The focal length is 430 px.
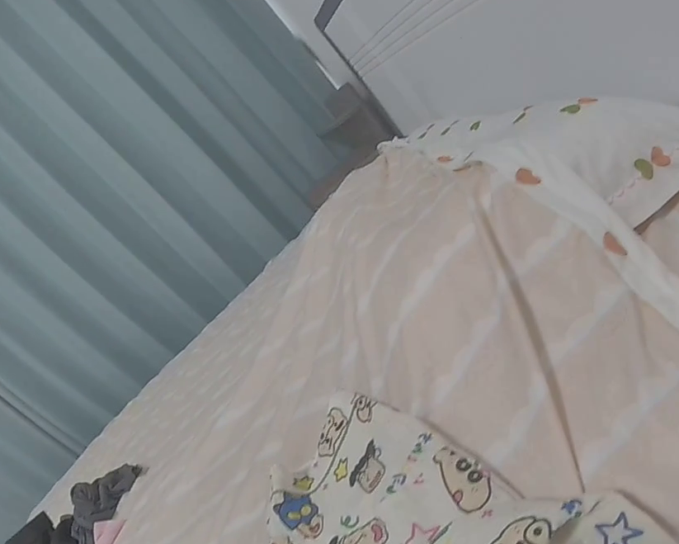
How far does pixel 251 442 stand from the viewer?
52.6 centimetres

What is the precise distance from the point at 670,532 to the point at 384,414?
0.244 metres

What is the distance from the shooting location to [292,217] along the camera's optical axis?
5.424ft

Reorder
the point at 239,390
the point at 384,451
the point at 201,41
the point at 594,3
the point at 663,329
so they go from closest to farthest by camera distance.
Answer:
the point at 663,329, the point at 384,451, the point at 594,3, the point at 239,390, the point at 201,41

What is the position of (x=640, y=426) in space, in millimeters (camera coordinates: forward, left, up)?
(207, -181, -86)

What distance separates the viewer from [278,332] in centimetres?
70.7

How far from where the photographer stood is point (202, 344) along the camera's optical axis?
115.5 cm

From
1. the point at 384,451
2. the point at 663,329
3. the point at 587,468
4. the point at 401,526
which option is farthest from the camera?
the point at 384,451

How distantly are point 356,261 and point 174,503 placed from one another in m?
0.441

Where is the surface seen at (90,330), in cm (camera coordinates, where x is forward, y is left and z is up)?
(148.7, 94.2, -18.7)

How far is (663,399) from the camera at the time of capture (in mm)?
209

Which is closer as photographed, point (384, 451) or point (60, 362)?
point (384, 451)

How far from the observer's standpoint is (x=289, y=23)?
142.9 cm

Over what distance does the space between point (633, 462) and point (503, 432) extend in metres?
0.090

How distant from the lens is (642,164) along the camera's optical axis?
35.3cm

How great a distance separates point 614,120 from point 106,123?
1494 millimetres

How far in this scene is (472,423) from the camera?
11.33 inches

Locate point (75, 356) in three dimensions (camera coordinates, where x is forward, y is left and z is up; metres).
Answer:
(1.492, 1.025, -0.284)

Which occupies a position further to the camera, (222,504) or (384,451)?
(222,504)

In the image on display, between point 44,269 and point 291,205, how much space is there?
94.3cm

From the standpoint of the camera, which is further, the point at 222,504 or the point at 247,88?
the point at 247,88

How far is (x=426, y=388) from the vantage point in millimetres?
334

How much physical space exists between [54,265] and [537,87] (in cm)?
156.9
